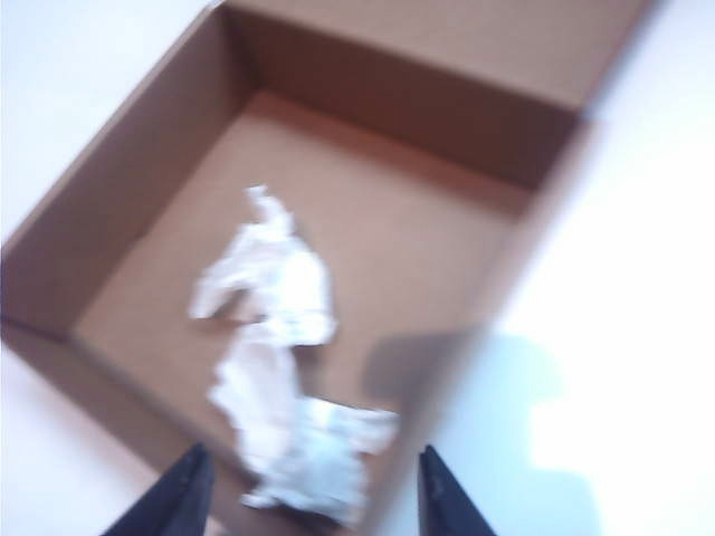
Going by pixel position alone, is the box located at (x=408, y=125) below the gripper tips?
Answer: No.
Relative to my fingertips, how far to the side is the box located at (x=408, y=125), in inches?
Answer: Right by 1 inch.
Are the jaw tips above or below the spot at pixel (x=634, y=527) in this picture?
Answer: In the picture, the jaw tips are above the spot at pixel (x=634, y=527).
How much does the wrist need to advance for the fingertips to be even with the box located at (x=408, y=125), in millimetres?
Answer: 191 millimetres.
